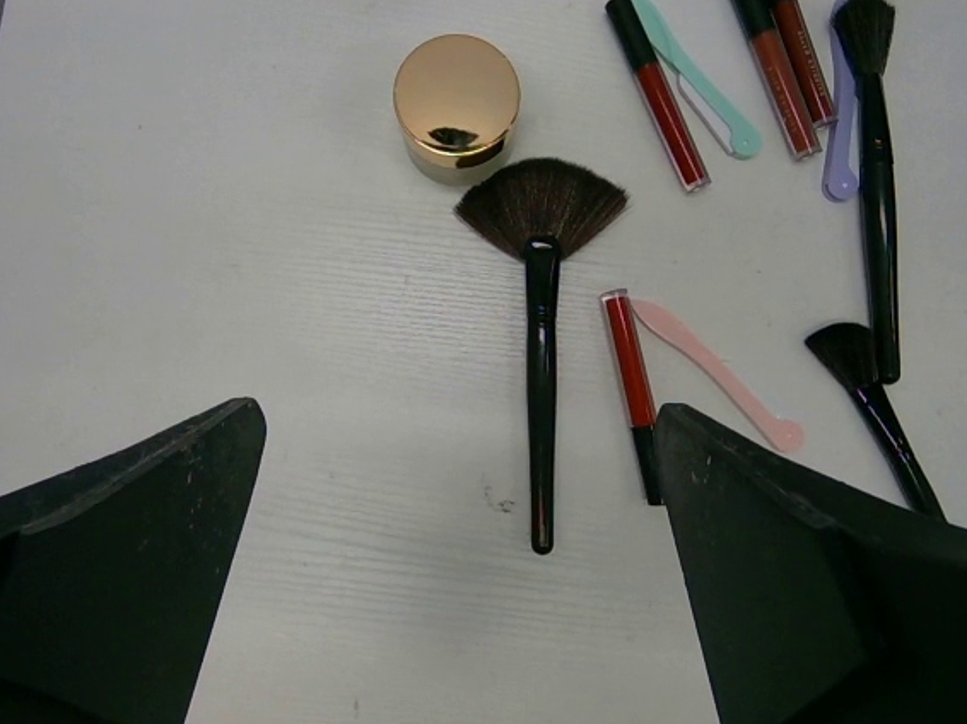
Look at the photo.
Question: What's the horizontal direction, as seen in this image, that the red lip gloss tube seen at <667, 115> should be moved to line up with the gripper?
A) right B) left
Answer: B) left

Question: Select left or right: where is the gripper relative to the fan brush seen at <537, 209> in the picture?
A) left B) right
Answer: A) left

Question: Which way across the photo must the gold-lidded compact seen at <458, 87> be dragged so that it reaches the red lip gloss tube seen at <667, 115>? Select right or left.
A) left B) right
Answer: B) right

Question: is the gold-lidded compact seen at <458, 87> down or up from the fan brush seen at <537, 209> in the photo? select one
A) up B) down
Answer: A) up

